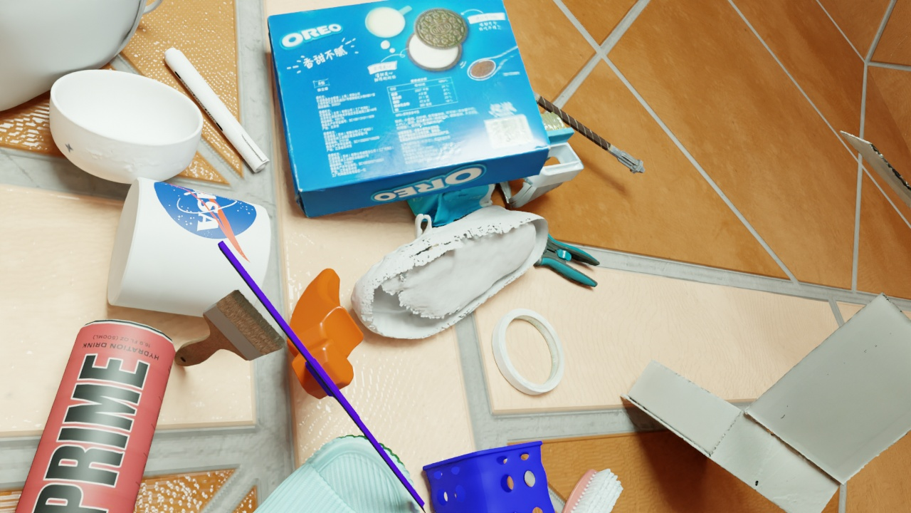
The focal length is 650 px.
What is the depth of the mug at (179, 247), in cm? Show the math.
Edge pixels: (114, 241), (268, 266)
Real span across the line of sight ~ 11.7 cm
Span in the image = sqrt((268 - 114)**2 + (266 - 241)**2) = 156 px
Depth = focal length * real span / span in the image = 650 * 11.7 / 156 = 48.7 cm
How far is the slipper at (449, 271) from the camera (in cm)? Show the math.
Edge pixels: (367, 329), (526, 211)
Real span across the line of sight ~ 19.6 cm
Span in the image = sqrt((526 - 367)**2 + (329 - 211)**2) = 198 px
Depth = focal length * real span / span in the image = 650 * 19.6 / 198 = 64.3 cm
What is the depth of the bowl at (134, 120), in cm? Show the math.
Edge pixels: (49, 126), (202, 126)
Real span across the line of sight ~ 11.7 cm
Span in the image = 202 - 49 = 153 px
Depth = focal length * real span / span in the image = 650 * 11.7 / 153 = 49.7 cm
